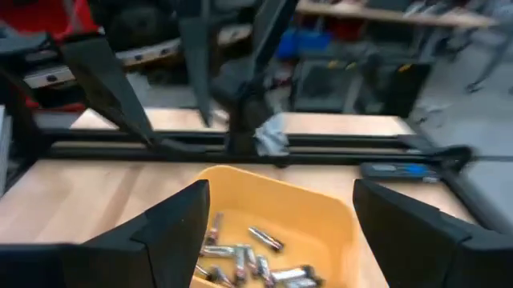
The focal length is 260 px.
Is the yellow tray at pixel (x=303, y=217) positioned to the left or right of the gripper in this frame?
Right.
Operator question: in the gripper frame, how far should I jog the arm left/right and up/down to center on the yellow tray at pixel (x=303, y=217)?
Right 4.6 cm, then down 14.8 cm.
